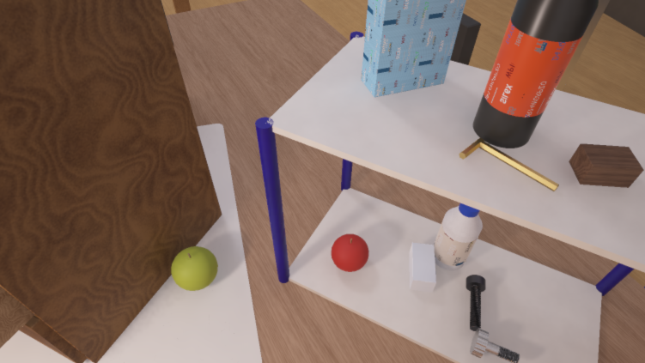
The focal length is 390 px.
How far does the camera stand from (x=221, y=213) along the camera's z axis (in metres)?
0.742

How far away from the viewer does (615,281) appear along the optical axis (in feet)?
1.965

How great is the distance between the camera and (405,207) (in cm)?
76.3

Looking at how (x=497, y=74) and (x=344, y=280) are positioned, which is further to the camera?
(x=344, y=280)

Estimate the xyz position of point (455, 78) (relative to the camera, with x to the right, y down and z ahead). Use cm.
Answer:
(16.5, -12.8, 48.5)

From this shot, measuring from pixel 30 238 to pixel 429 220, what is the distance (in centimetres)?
59.0

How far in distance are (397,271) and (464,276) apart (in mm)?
112

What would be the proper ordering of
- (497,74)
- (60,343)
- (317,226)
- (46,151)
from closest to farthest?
(497,74) → (46,151) → (60,343) → (317,226)

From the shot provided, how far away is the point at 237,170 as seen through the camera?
829 millimetres

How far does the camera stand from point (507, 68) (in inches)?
13.74

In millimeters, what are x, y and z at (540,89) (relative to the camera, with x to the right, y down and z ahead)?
(195, -82, 346)

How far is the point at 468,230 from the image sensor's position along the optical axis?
0.583 metres

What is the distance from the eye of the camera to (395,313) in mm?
605

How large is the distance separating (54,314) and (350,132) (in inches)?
15.82

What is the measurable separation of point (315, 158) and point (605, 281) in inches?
22.39

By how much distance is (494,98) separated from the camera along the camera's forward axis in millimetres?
374

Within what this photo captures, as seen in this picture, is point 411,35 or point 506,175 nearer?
point 506,175
